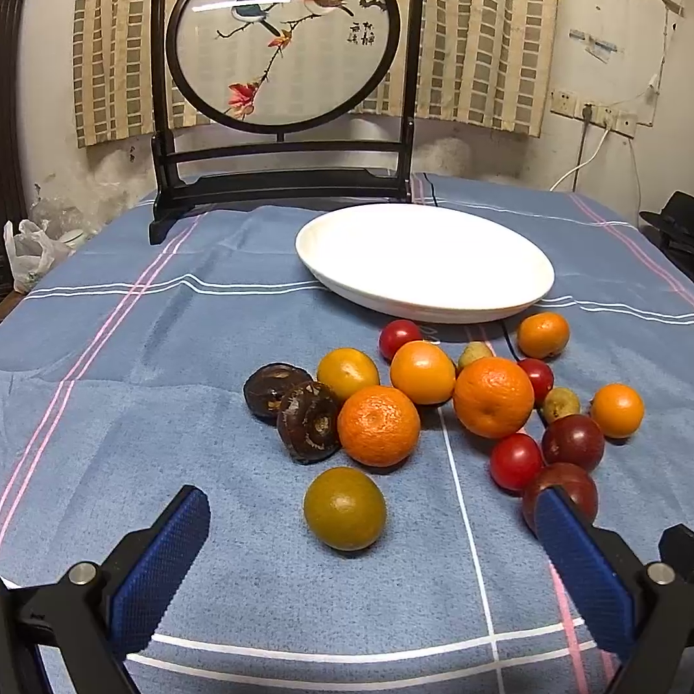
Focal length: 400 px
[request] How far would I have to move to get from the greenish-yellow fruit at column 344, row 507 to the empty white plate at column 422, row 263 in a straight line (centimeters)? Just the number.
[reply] 30.3
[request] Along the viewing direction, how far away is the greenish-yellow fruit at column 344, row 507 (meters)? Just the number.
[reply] 0.165
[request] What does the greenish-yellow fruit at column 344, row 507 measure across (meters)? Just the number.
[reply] 0.040
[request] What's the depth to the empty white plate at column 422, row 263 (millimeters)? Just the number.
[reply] 403
